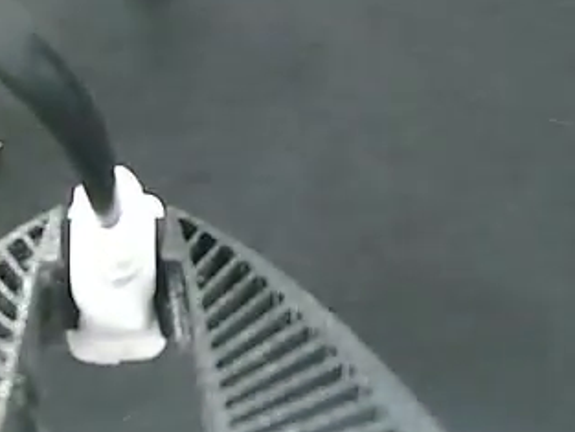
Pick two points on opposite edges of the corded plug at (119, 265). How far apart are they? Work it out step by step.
True size ≈ 1.3 cm
Opposite edges: (68, 265), (157, 265)
Size in the image = 157 - 68 = 89 px
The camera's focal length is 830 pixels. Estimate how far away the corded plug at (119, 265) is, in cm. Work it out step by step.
Depth = focal length × true size / size in the image = 830 × 1.3 / 89 = 12.1 cm
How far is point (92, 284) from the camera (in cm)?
12.2
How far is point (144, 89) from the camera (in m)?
0.237
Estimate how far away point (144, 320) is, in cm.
12.7
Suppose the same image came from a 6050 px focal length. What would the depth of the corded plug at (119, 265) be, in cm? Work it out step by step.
Depth = focal length × true size / size in the image = 6050 × 1.3 / 89 = 88.4 cm
